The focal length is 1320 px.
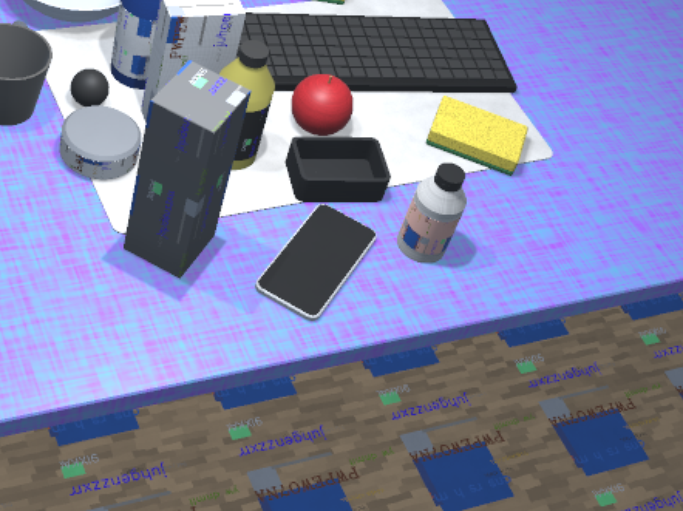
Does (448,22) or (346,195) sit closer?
(346,195)

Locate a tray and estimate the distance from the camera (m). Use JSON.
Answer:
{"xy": [337, 169], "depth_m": 1.490}

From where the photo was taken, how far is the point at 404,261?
4.678 ft

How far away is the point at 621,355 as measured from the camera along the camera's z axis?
95.24 inches

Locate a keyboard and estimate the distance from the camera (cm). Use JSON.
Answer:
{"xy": [382, 53], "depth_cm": 162.6}

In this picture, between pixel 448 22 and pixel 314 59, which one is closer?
pixel 314 59

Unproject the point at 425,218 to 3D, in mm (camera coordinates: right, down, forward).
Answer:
(88, -39, 1385)

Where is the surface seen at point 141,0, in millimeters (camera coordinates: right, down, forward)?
(-215, -275, 1415)

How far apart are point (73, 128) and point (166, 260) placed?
0.187 metres

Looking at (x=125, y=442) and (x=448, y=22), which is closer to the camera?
(x=448, y=22)

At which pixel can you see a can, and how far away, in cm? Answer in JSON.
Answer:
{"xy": [99, 142], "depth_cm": 138.2}

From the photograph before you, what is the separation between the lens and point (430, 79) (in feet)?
5.310

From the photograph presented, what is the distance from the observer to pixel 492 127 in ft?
5.146

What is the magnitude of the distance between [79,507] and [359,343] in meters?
0.788

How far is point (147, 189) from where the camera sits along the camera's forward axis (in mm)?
1267

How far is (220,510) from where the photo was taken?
6.574 ft

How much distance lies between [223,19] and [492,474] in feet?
3.510

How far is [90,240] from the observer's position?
1339 millimetres

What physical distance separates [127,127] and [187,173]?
0.205 m

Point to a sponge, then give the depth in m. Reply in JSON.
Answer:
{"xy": [478, 135], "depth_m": 1.553}

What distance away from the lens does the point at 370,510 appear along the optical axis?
2.070m
